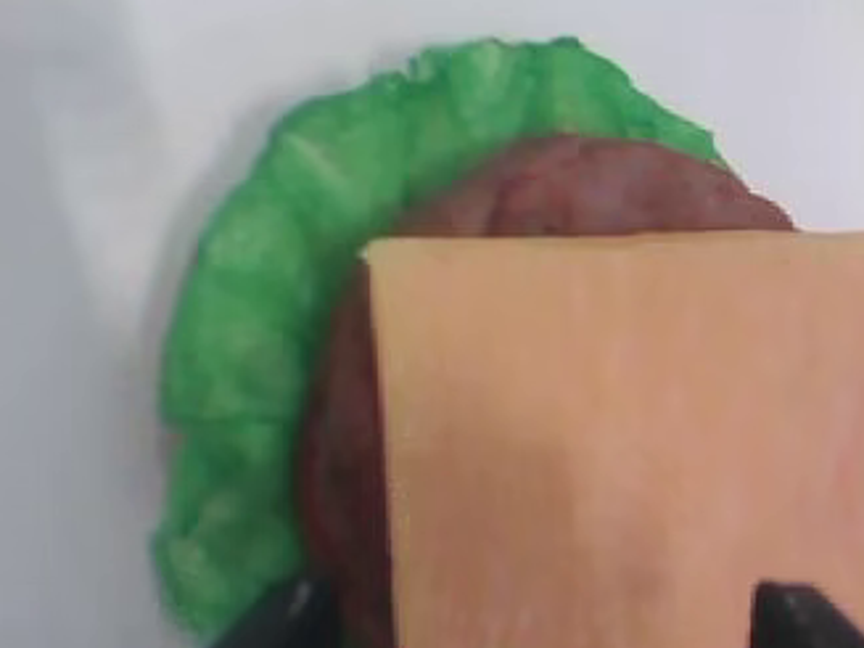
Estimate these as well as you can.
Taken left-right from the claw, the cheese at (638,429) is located 1.2 centimeters to the right.
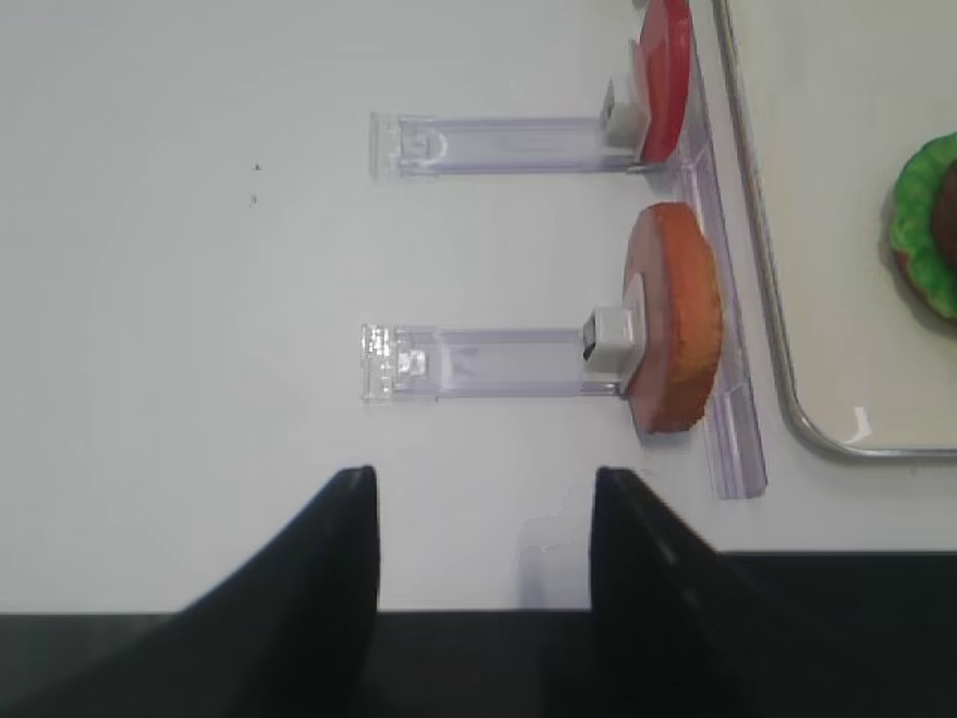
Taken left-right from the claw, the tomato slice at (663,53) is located 8.8 centimeters to the right.
